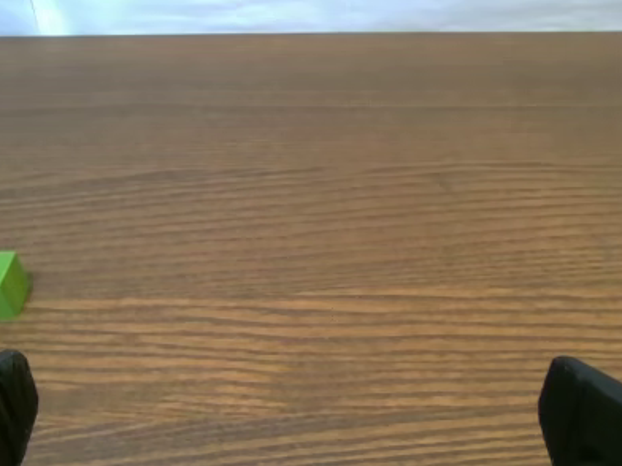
Which of pixel (81, 15) or pixel (581, 351) is the shorter distance from the camera?
A. pixel (81, 15)
B. pixel (581, 351)
Answer: B.
Need to know the nearer one: pixel (191, 157) or pixel (386, 338).
A. pixel (386, 338)
B. pixel (191, 157)
Answer: A.
How much farther than pixel (581, 297) is pixel (57, 145) from the camera?
A. 45 mm
B. 207 mm
C. 96 mm
Answer: C.
If you measured straight from pixel (81, 15) to pixel (105, 108) with a ruler, what would you get?
A. 82 mm
B. 183 mm
C. 123 mm
D. 272 mm
Answer: B.
